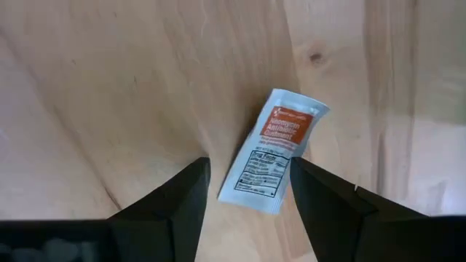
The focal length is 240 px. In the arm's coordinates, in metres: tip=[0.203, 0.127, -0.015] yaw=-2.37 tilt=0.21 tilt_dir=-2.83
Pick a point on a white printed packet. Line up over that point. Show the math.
White printed packet: pixel (258, 177)
Going straight down, the gripper lands at: (254, 170)
Error right in the picture ≈ 0.002 m
Error up in the picture ≈ -0.004 m
Picture right, in the arm's axes = (cos(yaw), sin(yaw)) = (cos(-2.37), sin(-2.37)) = (-0.717, -0.697)
Picture up, in the arm's axes = (-sin(yaw), cos(yaw)) = (0.697, -0.717)
Move = error right × picture right + error up × picture up = 0.002 × (-0.717, -0.697) + (-0.004) × (0.697, -0.717) = (-0.004, 0.001) m
Goal = tip + move = (0.203, 0.127) + (-0.004, 0.001) = (0.199, 0.128) m
Distance to move = √((-0.004)² + 0.001²) = 0.004 m
Lined up before the move (within 0.02 m)? 0.004 < 0.02, so yes
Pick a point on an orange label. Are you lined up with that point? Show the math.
Orange label: pixel (288, 122)
Going straight down, the gripper lands at: (254, 170)
Error right in the picture ≈ 0.015 m
Error up in the picture ≈ 0.024 m
Picture right, in the arm's axes = (cos(yaw), sin(yaw)) = (cos(-2.37), sin(-2.37)) = (-0.717, -0.697)
Picture up, in the arm's axes = (-sin(yaw), cos(yaw)) = (0.697, -0.717)
Move = error right × picture right + error up × picture up = 0.015 × (-0.717, -0.697) + 0.024 × (0.697, -0.717) = (0.006, -0.028) m
Goal = tip + move = (0.203, 0.127) + (0.006, -0.028) = (0.209, 0.099) m
Distance to move = √(0.006² + (-0.028)²) = 0.029 m
Lined up (within 0.02 m)? 0.029 ≥ 0.02, so no
